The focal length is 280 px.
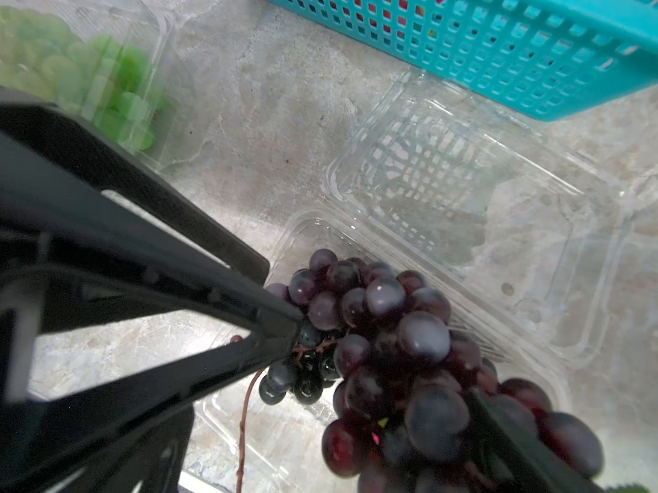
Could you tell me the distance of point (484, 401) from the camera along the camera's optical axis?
85mm

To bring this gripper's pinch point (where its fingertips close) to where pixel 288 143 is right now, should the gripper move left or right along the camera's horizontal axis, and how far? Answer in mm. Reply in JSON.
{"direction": "left", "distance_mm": 38}

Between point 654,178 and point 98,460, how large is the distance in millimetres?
343

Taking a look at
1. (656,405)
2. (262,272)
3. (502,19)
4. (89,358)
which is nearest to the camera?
(262,272)

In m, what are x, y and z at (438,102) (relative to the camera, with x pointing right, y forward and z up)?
(0.091, 0.229, 0.112)

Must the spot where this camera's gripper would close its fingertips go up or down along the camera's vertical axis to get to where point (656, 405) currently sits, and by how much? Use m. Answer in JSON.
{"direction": "down", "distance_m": 0.051}

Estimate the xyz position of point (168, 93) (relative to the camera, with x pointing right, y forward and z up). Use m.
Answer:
(-0.146, 0.256, 0.130)

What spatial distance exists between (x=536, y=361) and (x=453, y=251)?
0.306 feet

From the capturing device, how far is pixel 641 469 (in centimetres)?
18.3

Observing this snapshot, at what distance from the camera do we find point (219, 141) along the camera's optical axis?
24.5 cm

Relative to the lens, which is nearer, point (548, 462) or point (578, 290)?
point (548, 462)

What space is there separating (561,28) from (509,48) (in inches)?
1.26

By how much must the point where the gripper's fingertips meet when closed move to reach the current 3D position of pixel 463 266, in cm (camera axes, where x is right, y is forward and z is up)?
(10.0, 11.5, 3.6)

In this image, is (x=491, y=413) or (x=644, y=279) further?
(x=644, y=279)

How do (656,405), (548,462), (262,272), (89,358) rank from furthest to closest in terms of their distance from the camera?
(89,358) → (656,405) → (262,272) → (548,462)

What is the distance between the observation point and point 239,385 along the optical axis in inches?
8.52

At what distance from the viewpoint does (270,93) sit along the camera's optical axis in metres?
0.245

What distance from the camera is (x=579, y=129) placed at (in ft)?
0.702

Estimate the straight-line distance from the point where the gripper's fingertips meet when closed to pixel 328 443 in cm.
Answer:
1.5

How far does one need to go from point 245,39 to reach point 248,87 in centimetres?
4.5

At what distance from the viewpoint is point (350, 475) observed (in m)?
0.094

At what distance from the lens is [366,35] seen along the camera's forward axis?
0.744ft

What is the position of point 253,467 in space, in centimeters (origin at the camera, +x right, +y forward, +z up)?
(-5.6, 20.8, -15.4)

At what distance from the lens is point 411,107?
0.230m

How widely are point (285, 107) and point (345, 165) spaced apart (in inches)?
2.88

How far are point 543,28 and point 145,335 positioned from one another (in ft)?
1.081

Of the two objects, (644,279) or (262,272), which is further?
(644,279)
